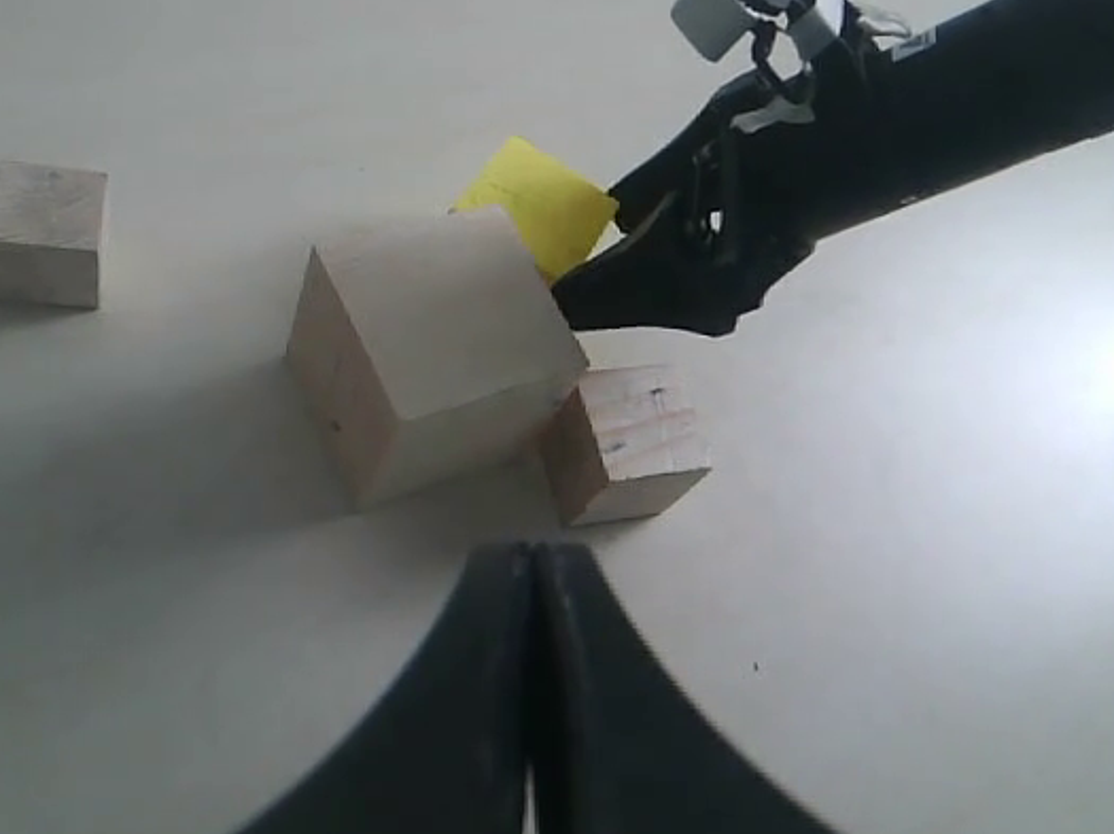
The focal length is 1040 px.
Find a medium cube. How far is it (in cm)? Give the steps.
Position in the image: (631, 438)
Endpoints: (546, 465), (697, 422)
Apparent size = √((697 - 546)² + (465 - 422)²) = 157 px
Real size ≈ 6.6 cm
Depth = focal length · real size / apparent size = 1040 · 6.6 / 157 = 43.7 cm
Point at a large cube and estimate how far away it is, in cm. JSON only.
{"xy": [433, 336], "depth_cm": 37.2}
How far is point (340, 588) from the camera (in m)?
0.394
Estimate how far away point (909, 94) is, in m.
0.340
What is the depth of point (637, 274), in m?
0.396
